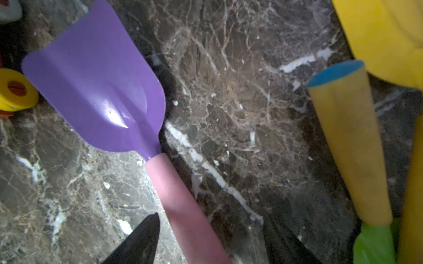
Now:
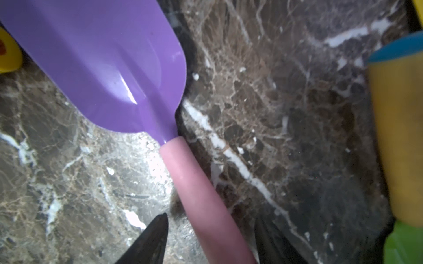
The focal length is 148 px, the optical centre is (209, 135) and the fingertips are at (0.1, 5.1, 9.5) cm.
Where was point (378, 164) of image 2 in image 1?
[337, 169]
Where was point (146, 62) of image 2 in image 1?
[134, 94]
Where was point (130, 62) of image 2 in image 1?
[121, 95]
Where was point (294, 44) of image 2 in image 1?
[254, 72]
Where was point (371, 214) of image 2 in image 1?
[339, 217]
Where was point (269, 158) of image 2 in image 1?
[241, 168]
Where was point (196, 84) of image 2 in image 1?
[176, 109]
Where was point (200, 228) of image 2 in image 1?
[179, 233]
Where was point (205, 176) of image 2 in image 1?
[184, 186]
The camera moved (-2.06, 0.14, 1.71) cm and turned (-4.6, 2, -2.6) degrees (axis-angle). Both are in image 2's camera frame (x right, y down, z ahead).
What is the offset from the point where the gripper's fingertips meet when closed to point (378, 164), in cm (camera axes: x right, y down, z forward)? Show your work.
Same point in image 1: (337, 169)
Lens distortion: small
With the camera's turn undone = (337, 169) rotated by (4.6, -2, 2.6) degrees = (325, 161)
Shift in x = 325 - 378 = -53 px
Pixels from centre = 325 - 209 = 116 px
Depth = (focal length × move right - pixels from centre × move ahead) / shift = (148 × (-2.06) - 116 × 1.71) / (-53) = (-304.88 - 198.36) / (-53) = -503.24 / (-53) = 9.5 cm
Right of the camera ≈ 10.8 cm
Down from the camera ≈ 1.7 cm
Offset = (right, down, depth) - fingertips = (10.8, 1.7, 9.5) - (0.1, 5.1, 9.5) = (10.7, -3.4, 0.0) cm
If I closed now, would that point be between the fingertips? no
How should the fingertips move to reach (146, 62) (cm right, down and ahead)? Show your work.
Same point in image 1: (134, 94)
Lens distortion: small
With the camera's turn undone = (134, 94) rotated by (4.6, -2, 2.6) degrees = (128, 76)
Shift in x = 128 - 146 = -18 px
Pixels from centre = 128 - 209 = -81 px
Depth = (focal length × move right - pixels from centre × move ahead) / shift = (148 × (-2.06) - (-81) × 1.71) / (-18) = (-304.88 - (-138.51)) / (-18) = -166.37 / (-18) = 9.2 cm
Right of the camera ≈ -3.9 cm
Down from the camera ≈ -4.3 cm
Offset = (right, down, depth) - fingertips = (-3.9, -4.3, 9.2) - (0.1, 5.1, 9.5) = (-4.0, -9.4, -0.3) cm
If I closed now, would that point be between the fingertips? no
